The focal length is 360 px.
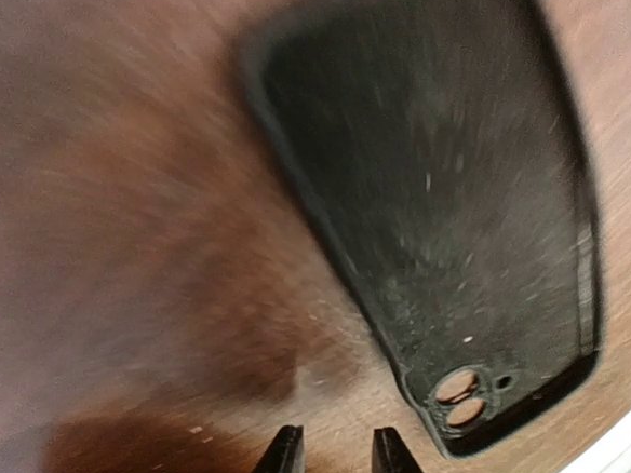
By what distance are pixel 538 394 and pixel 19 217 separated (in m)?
0.188

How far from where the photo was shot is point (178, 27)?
66 mm

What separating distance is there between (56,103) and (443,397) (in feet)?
0.464

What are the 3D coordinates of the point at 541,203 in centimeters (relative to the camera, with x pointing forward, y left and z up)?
(9.2, -6.6, 1.0)

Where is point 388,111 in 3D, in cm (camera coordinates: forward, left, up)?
(7.8, -1.6, 2.8)

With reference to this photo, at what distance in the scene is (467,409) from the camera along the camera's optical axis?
0.115 m

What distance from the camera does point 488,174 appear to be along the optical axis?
86mm

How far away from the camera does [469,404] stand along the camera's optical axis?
114 millimetres

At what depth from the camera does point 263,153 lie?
78mm

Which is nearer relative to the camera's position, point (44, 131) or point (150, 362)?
point (44, 131)

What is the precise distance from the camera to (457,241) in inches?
3.59

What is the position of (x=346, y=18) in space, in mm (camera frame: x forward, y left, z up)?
(70, -6, 48)

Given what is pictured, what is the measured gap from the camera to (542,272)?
10.0cm

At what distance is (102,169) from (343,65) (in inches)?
2.30

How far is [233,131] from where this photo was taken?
0.246 ft

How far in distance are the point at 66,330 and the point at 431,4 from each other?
12.6 cm

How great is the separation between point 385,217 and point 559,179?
57 millimetres

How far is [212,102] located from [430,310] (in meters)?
0.077

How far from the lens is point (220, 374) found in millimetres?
94
